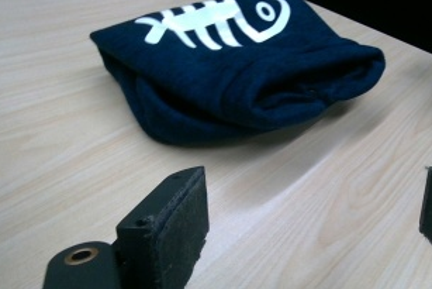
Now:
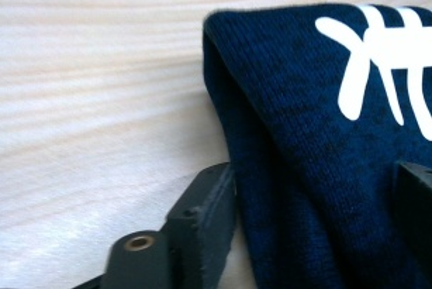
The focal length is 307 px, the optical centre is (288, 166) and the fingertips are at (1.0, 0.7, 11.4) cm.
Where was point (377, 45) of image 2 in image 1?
[171, 24]
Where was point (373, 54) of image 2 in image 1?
[169, 27]
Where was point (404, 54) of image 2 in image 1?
[189, 23]
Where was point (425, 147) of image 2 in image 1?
[212, 52]
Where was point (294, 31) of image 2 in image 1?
[130, 28]
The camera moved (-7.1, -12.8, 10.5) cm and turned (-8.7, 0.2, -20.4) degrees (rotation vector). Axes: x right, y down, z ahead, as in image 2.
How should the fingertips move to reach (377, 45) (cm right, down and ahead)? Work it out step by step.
In image 1: (171, 24)
Lens distortion: small
Corrected for the turn = (171, 24) rotated by (8.7, -0.2, 20.4) degrees = (229, -74)
Shift in x = 229 − 377 = -148 px
Pixels from centre = 229 − 288 = -59 px
Depth = (focal length × move right − pixels from centre × move ahead) / shift = (307 × (-7.1) − (-59) × 10.5) / (-148) = (-2179.7 − (-619.5)) / (-148) = -1560.2 / (-148) = 10.5 cm
Right of the camera = (x − centre x) × depth / focal length = (377 − 288) × 10.5 / 307 = 3.0 cm
Down from the camera = (y − centre y) × depth / focal length = (45 − 166) × 10.5 / 307 = -4.1 cm
Offset = (right, down, depth) − fingertips = (3.0, -4.1, 10.5) − (1.0, 0.7, 11.4) = (2.0, -4.8, -0.9) cm
Would closing now pinch that exact spot? no
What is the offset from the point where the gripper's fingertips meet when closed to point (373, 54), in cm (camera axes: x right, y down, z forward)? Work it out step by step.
In image 1: (169, 27)
Lens distortion: small
Corrected for the turn = (169, 27) rotated by (8.7, -0.2, 20.4) degrees = (226, -71)
Shift in x = 226 − 373 = -147 px
Pixels from centre = 226 − 288 = -62 px
Depth = (focal length × move right − pixels from centre × move ahead) / shift = (307 × (-7.1) − (-62) × 10.5) / (-147) = (-2179.7 − (-651)) / (-147) = -1528.7 / (-147) = 10.4 cm
Right of the camera = (x − centre x) × depth / focal length = (373 − 288) × 10.4 / 307 = 2.9 cm
Down from the camera = (y − centre y) × depth / focal length = (54 − 166) × 10.4 / 307 = -3.8 cm
Offset = (right, down, depth) − fingertips = (2.9, -3.8, 10.4) − (1.0, 0.7, 11.4) = (1.9, -4.5, -1.0) cm
Would closing now pinch that exact spot? no
